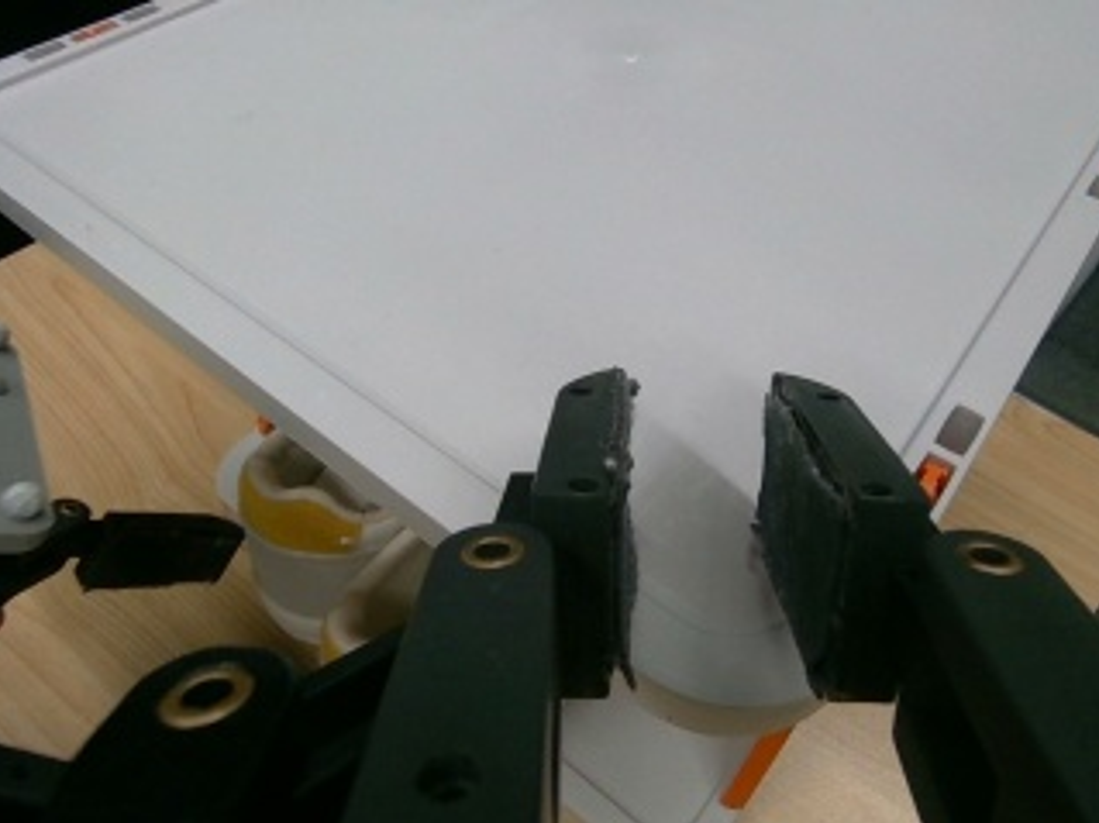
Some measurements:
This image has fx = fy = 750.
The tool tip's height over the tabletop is 17.4 cm.
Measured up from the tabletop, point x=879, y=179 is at 16.9 cm.
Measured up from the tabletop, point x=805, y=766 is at 0.0 cm.
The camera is 26.7 cm above the tabletop.
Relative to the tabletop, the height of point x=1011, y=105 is 17.0 cm.
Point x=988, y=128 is 17.0 cm above the tabletop.
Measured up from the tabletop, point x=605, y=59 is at 17.9 cm.
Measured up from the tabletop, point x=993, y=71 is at 17.0 cm.
